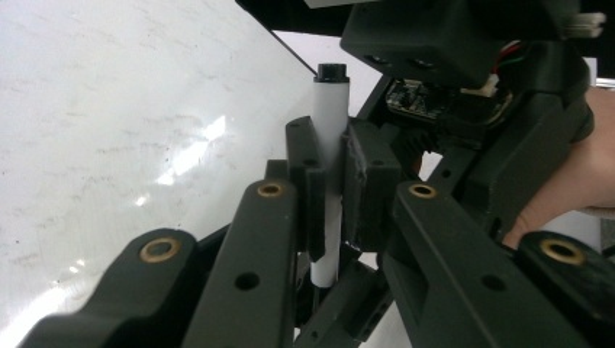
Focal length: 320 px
The spot at <63, 238> vs the white marker @ <331, 115>, which is nearer the lens? Use a full sentence.
For the spot at <63, 238> versus the white marker @ <331, 115>, closer to the camera is the white marker @ <331, 115>.

I want to know how far the spot at <63, 106> is from the camera. Use a full sentence.
The spot at <63, 106> lies at roughly 18.8 centimetres from the camera.

What is the true 3D distance from the white marker @ <331, 115> to the spot at <496, 145>? Use a full sentence.
Taking depth into account, the white marker @ <331, 115> and the spot at <496, 145> are 5.2 centimetres apart.

which is nearer, the spot at <425, 316> or the spot at <100, 141>
Use a full sentence.
Of the two, the spot at <425, 316> and the spot at <100, 141>, the one nearest the camera is the spot at <425, 316>.

